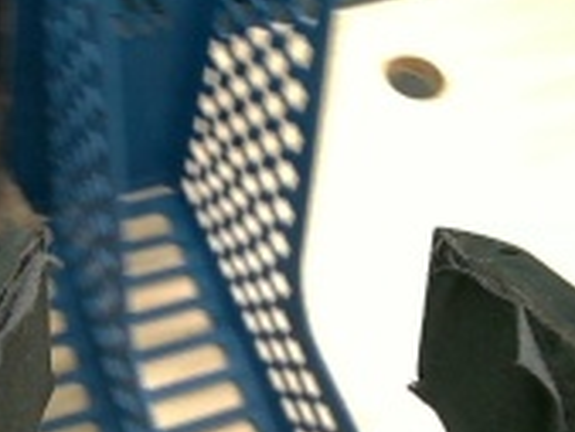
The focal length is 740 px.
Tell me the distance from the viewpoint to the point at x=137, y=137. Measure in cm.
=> About 43.3 cm.
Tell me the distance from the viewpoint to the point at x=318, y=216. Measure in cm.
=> About 50.0 cm.
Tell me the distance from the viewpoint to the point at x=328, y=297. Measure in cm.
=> About 46.4 cm.
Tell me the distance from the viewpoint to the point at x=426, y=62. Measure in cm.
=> About 61.7 cm.
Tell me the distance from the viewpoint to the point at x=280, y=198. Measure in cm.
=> About 34.0 cm.
